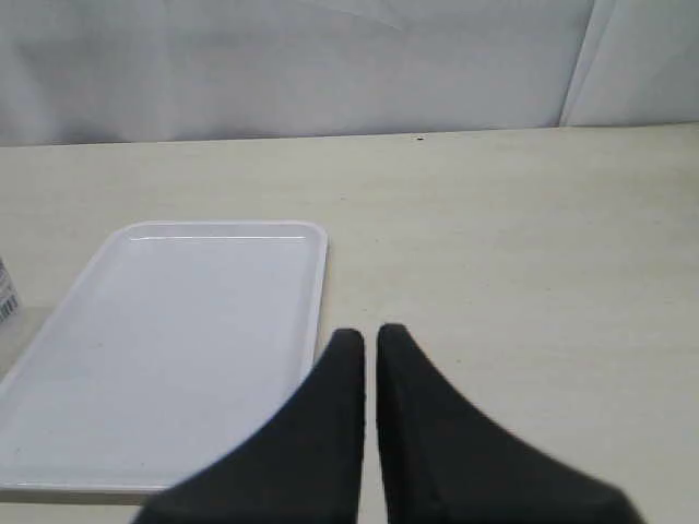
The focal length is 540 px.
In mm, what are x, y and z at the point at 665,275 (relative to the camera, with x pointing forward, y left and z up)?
(438, -256, -28)

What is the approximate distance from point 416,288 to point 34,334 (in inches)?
11.47

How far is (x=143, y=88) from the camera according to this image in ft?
2.143

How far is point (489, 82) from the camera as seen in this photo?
0.638m

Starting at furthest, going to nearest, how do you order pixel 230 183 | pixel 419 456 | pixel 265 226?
1. pixel 230 183
2. pixel 265 226
3. pixel 419 456

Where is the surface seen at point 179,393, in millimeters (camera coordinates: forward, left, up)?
(351, 109, -99)

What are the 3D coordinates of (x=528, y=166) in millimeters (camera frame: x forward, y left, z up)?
(607, -202, 83)

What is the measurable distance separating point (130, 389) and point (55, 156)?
44.4 cm

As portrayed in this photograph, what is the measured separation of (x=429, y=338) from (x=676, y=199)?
0.326 meters

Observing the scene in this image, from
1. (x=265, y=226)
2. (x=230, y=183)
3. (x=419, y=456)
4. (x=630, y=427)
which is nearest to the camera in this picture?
(x=419, y=456)

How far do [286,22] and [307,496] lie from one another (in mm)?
603

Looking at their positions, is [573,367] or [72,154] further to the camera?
[72,154]

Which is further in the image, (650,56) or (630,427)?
(650,56)

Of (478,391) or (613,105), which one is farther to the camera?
(613,105)

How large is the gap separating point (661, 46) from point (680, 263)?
0.292 m

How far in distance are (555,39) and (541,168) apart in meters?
0.145

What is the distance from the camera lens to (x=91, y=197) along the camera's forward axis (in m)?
0.583

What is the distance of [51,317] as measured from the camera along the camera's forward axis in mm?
402

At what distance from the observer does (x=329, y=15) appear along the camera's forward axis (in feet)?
1.927

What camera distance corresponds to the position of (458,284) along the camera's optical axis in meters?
0.436

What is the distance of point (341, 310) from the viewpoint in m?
0.414

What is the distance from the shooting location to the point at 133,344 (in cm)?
39.0

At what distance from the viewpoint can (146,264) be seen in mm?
471
